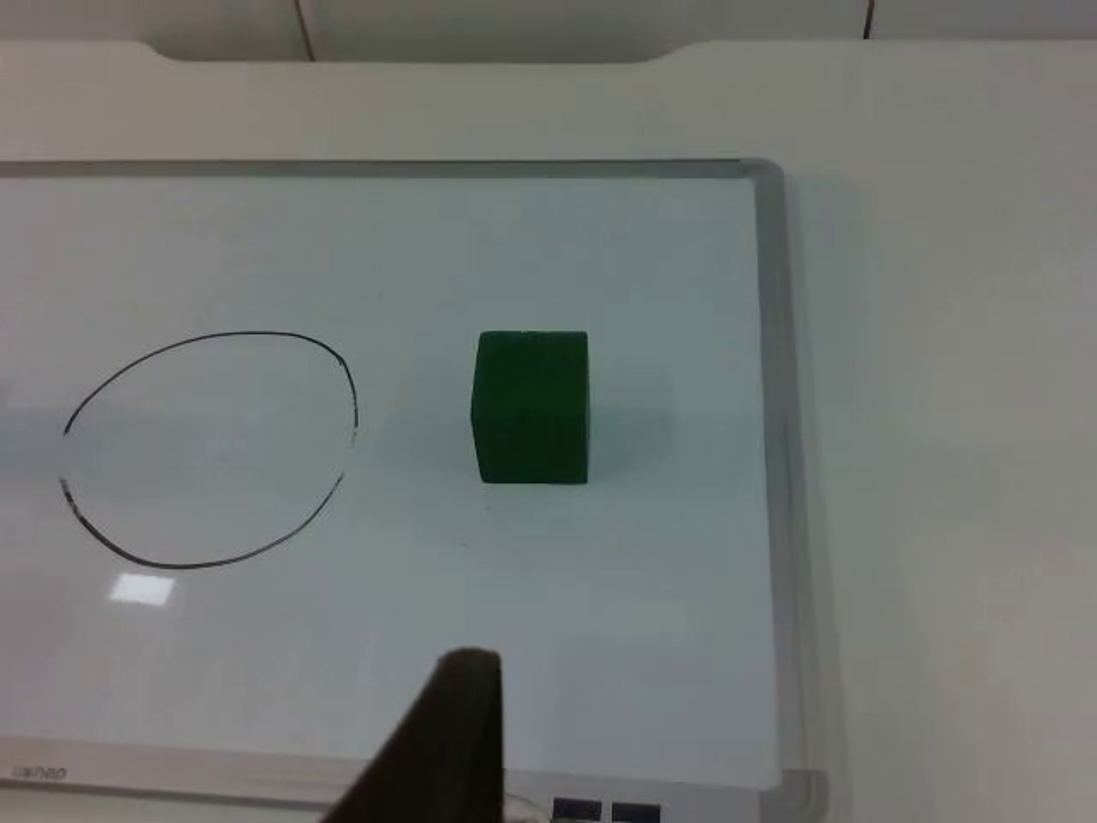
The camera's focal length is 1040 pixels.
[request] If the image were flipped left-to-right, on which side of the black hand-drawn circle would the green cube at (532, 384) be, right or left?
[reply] left
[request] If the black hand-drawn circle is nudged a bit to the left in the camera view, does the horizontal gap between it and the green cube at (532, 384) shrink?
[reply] no
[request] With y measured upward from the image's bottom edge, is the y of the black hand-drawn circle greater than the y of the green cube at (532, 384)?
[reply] no
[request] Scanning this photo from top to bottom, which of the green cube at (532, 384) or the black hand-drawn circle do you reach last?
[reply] the black hand-drawn circle
